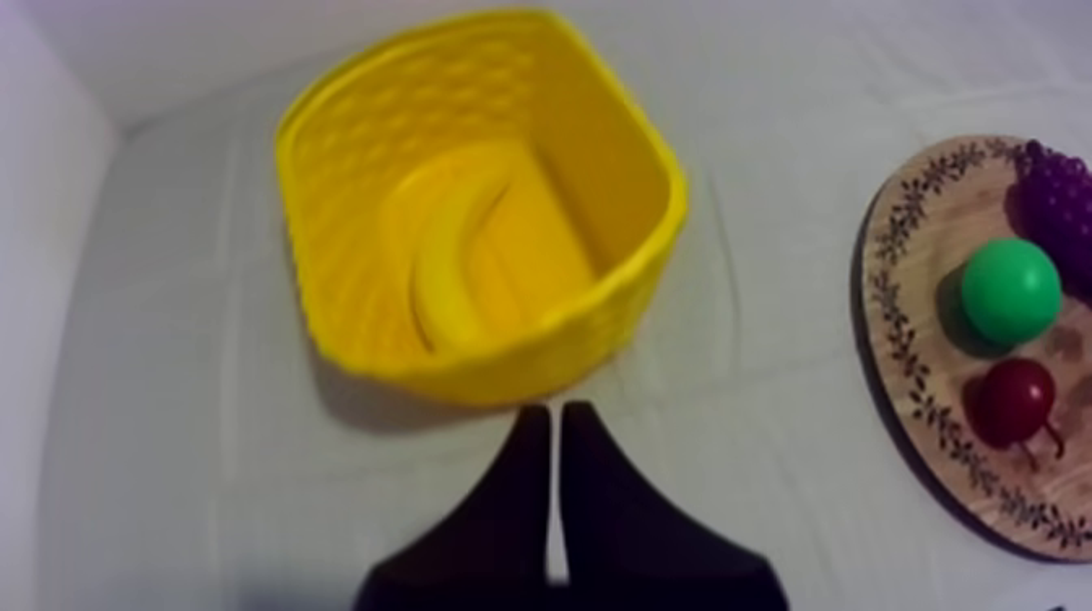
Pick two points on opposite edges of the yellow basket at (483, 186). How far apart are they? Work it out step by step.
Physical size ≈ 18.9 cm
Edges: (295, 258), (677, 162)
Size in the image = √((677 - 295)² + (258 - 162)²) = 394 px
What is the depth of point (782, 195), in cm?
41.8
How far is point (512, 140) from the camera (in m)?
0.451
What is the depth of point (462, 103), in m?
0.424
